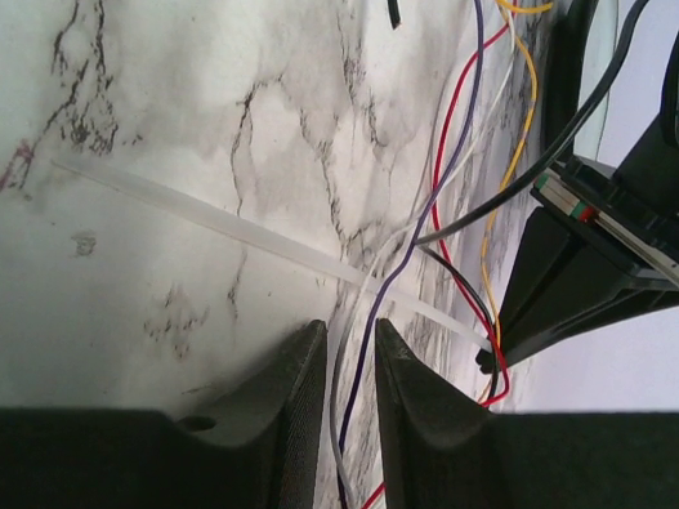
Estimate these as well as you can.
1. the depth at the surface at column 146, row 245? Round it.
0.10 meters
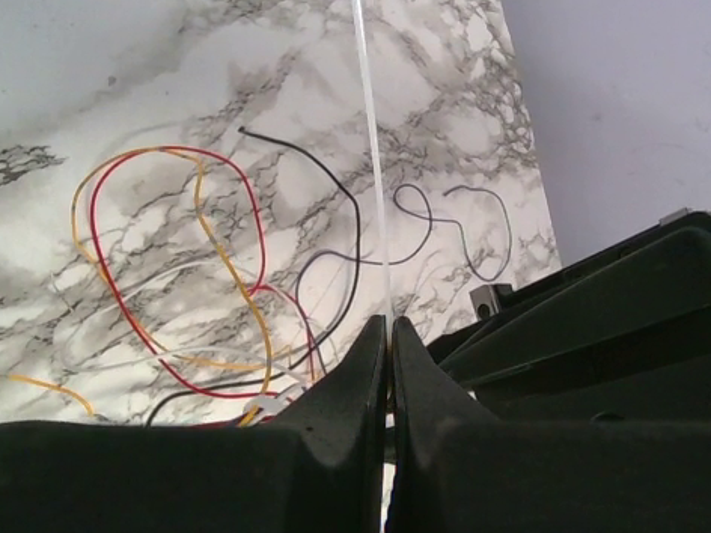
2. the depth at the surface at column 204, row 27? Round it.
0.38 meters
